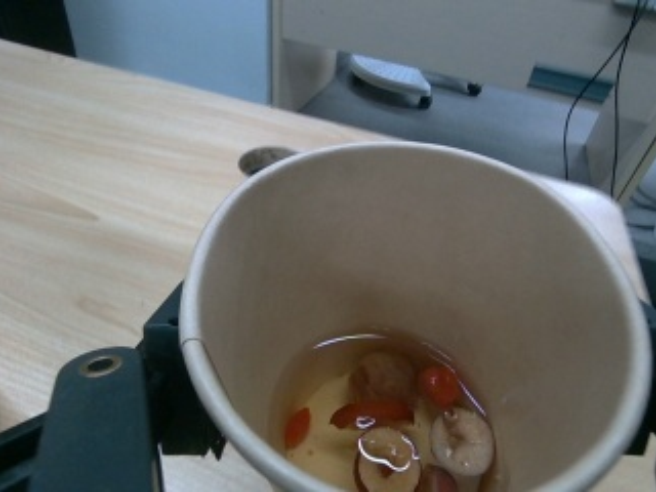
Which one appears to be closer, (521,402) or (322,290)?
(521,402)

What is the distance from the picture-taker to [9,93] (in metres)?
0.369

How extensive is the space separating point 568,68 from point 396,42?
19.20 inches

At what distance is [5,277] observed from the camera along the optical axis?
0.727ft

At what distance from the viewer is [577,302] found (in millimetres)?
81

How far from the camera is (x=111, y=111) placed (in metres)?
0.360

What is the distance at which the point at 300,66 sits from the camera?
1649 mm

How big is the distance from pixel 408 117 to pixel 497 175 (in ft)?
5.914

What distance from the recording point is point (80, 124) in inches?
13.42

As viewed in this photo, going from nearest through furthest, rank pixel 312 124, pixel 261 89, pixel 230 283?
pixel 230 283
pixel 312 124
pixel 261 89

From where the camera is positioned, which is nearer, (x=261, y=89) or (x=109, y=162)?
(x=109, y=162)

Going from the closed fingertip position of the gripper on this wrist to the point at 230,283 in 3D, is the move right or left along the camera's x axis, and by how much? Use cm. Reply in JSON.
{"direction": "left", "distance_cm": 3.3}

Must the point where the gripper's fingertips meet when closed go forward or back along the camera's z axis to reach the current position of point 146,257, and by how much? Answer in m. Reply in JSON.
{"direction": "forward", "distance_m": 0.128}

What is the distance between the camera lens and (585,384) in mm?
74

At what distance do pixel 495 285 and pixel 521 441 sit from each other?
34 mm

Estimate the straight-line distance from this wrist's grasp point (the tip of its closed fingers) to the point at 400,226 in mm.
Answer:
13

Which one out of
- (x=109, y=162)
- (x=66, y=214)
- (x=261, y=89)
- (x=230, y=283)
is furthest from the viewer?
(x=261, y=89)

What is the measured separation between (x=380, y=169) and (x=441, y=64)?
53.12 inches

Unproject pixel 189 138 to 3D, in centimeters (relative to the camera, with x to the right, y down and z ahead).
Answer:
(-10.4, -8.1, 34.0)

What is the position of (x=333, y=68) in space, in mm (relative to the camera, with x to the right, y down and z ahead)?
(25, -787, 1973)

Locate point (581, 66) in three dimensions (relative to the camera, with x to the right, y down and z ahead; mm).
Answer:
(685, -485, 1164)

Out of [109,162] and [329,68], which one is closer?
[109,162]

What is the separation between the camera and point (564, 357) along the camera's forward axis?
8.3 cm

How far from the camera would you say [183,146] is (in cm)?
32.9

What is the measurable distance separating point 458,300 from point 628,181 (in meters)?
1.458

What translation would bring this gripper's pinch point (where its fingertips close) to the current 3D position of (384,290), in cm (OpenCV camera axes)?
(0.3, 0.7, 2.0)

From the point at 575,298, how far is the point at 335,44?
1454 mm
